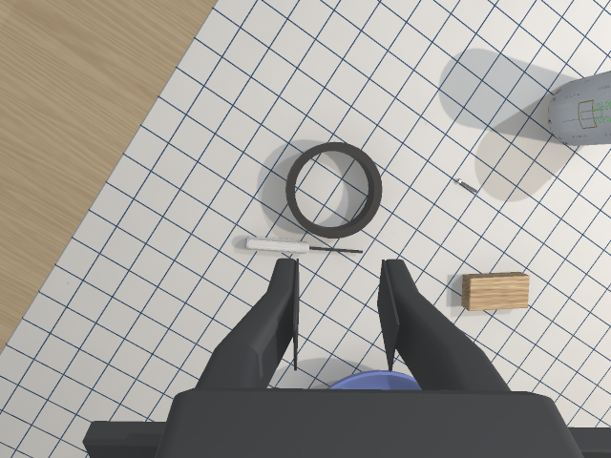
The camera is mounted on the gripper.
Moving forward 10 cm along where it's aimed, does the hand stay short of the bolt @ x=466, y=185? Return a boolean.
True
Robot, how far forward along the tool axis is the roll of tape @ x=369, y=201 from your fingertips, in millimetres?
253 mm.
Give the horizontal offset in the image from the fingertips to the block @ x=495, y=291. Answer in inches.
Right: 7.1 in.
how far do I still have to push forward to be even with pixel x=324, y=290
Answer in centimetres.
22.4 cm.
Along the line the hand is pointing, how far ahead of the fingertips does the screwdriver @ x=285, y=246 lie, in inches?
9.0 in.
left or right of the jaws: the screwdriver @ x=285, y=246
Left.
